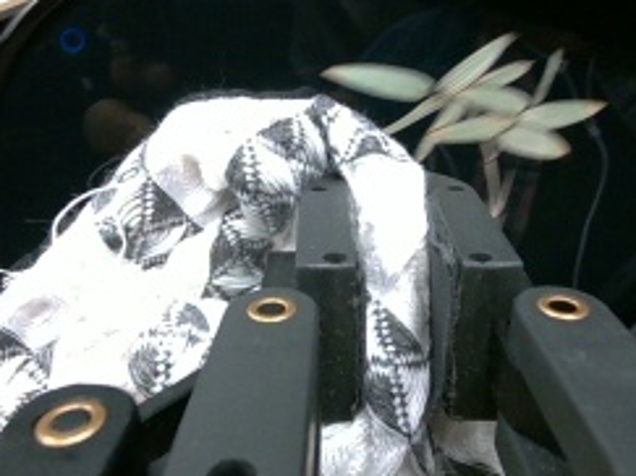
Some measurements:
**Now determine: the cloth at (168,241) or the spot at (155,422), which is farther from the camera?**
the cloth at (168,241)

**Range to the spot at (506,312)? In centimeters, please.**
about 8.2 cm

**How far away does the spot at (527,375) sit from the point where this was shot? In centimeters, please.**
about 7.0 cm

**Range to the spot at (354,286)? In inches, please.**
about 3.1 in

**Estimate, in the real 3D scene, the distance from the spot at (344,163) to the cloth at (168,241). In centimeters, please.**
about 3.9 cm

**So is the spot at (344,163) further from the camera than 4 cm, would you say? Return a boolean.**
true

